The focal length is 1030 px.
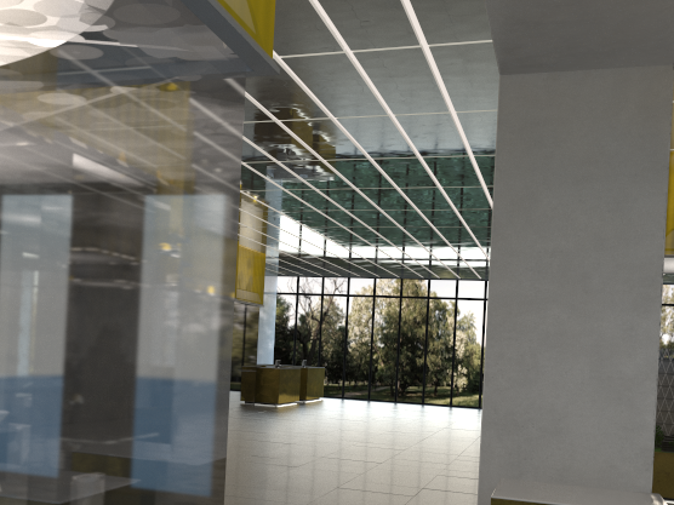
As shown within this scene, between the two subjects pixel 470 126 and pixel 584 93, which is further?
pixel 470 126

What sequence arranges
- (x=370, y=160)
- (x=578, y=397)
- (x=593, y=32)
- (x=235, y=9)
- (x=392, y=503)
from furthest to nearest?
(x=370, y=160) → (x=392, y=503) → (x=578, y=397) → (x=593, y=32) → (x=235, y=9)

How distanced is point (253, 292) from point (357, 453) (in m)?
16.4

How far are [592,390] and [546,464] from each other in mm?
903

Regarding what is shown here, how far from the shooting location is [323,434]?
95.3 feet

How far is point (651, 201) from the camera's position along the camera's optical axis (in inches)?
476

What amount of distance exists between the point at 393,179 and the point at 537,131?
35.2 ft

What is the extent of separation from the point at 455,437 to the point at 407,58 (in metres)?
19.4

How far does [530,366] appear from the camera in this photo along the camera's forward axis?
39.8ft

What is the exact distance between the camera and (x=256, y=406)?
132ft

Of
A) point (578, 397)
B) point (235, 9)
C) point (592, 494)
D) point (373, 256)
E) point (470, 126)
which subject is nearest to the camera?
point (235, 9)

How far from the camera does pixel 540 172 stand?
1232cm

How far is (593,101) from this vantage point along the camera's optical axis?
1230cm

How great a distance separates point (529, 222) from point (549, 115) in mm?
1147

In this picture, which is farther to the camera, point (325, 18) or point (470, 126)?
point (470, 126)

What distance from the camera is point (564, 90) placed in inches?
487

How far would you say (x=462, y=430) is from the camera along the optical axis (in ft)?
114

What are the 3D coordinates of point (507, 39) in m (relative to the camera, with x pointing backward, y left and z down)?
(-11.13, -1.53, -2.02)

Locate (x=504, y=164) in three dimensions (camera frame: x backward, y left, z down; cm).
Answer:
(-1239, -171, -93)

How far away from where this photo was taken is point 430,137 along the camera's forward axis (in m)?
18.6

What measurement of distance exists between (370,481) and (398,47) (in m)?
8.65

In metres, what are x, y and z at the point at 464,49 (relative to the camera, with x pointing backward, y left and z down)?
(-13.40, -1.39, -2.36)
